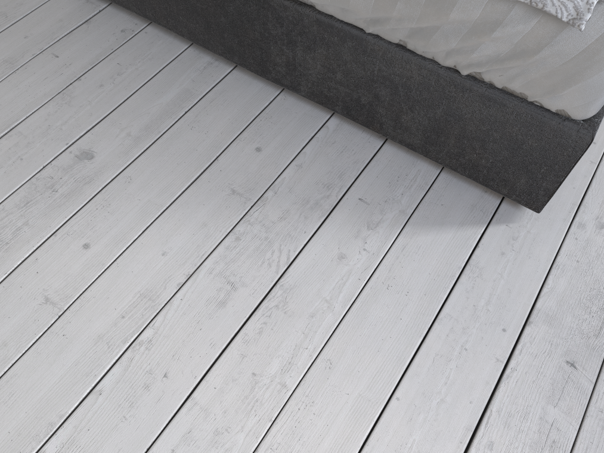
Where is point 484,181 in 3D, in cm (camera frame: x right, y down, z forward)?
(46, -11, 133)

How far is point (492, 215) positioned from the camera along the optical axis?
1.34 m

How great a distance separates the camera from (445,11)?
1.05 m

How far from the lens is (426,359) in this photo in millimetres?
1141

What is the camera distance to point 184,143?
1445 mm

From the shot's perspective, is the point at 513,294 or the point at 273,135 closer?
the point at 513,294

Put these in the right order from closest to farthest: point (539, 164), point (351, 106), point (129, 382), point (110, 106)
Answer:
point (129, 382) → point (539, 164) → point (351, 106) → point (110, 106)

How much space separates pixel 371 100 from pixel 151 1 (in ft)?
2.46

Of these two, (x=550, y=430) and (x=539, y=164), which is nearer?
(x=550, y=430)

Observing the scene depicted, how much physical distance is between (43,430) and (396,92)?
1065mm

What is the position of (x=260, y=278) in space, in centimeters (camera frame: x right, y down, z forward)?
(-10, 12, 123)

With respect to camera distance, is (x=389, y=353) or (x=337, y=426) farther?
(x=389, y=353)

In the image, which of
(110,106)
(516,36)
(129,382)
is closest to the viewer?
(516,36)

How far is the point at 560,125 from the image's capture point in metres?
1.09

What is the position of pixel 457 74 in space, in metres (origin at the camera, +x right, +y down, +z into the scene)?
(0.34, -0.33, 1.16)

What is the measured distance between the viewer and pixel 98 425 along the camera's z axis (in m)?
1.05

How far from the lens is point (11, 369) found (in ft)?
3.62

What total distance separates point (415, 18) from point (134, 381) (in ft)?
3.11

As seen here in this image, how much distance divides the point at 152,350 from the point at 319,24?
844 mm

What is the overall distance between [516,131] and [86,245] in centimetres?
103

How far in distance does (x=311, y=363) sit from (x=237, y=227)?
0.38 metres

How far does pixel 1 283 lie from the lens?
121cm

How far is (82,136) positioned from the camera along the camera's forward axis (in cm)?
145
